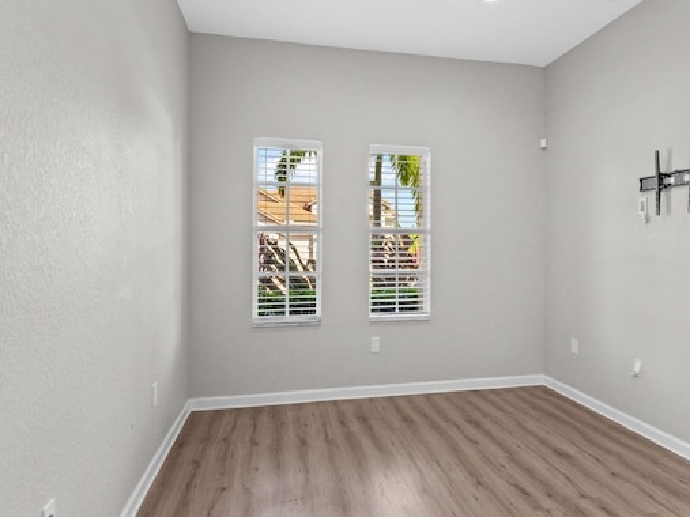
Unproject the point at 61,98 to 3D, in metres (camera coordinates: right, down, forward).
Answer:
(-0.92, -0.52, 1.49)

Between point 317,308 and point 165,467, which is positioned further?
point 317,308

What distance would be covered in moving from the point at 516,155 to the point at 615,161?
97cm

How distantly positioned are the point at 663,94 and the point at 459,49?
5.43 feet

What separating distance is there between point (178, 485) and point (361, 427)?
1.24 metres

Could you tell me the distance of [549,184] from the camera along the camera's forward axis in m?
4.12

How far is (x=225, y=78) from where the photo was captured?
3.65m

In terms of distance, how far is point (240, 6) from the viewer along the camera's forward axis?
320 cm

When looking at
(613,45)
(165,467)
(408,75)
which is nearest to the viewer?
(165,467)

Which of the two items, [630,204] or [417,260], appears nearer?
[630,204]

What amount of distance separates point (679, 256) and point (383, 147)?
2.35 m

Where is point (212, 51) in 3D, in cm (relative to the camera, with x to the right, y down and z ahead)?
(-107, -169, 364)

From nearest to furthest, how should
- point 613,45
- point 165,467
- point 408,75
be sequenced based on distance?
point 165,467 → point 613,45 → point 408,75

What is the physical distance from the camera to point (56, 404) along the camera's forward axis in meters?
1.51

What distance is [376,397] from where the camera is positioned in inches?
152

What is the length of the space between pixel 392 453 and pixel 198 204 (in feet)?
7.75

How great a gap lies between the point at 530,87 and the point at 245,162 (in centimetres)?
275

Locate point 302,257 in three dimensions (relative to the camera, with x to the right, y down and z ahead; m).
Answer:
(-0.35, -0.01, 3.82)

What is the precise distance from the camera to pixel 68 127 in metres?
1.54

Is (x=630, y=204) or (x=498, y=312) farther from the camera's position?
(x=498, y=312)

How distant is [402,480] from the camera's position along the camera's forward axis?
98.5 inches

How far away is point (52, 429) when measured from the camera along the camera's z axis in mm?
1488

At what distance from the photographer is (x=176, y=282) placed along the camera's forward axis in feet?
10.4
